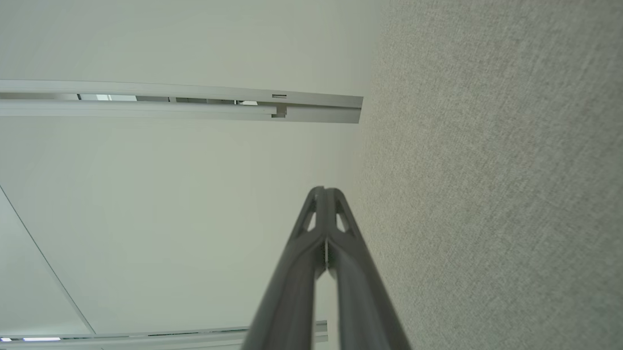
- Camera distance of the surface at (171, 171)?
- The z-distance from the camera to the surface at (171, 171) is 52.3cm.
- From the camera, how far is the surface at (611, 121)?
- From the lens, the surface at (611, 121) is about 9.7cm away.
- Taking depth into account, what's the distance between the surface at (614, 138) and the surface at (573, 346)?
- The distance separating the surface at (614, 138) and the surface at (573, 346) is roughly 8.8cm.
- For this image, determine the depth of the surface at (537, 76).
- The depth of the surface at (537, 76) is 12.7cm.
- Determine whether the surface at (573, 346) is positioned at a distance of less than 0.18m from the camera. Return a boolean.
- true
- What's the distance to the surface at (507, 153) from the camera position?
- The z-distance from the camera to the surface at (507, 153) is 14.5cm.
